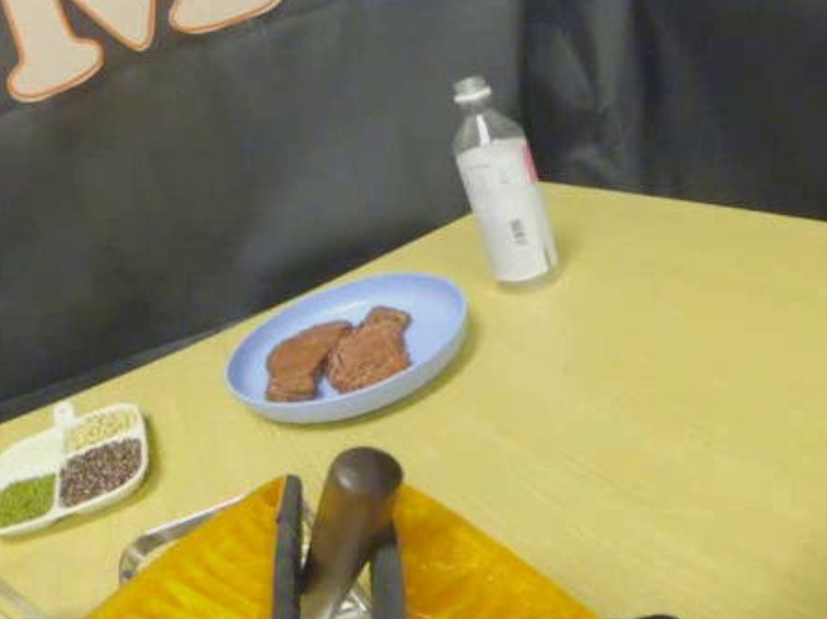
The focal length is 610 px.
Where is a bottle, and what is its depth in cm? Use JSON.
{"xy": [488, 147], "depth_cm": 47.7}
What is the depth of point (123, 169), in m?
0.720
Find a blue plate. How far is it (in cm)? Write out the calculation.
Pixel: (423, 295)
Endpoints: (230, 389), (466, 311)
Apparent size = sqrt((466 - 230)^2 + (389 - 311)^2) = 249 px
True size: about 20.6 cm
Distance from the camera = focal length * true size / apparent size = 610 * 20.6 / 249 = 50.5 cm
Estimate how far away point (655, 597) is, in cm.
18.7
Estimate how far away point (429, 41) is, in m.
0.789
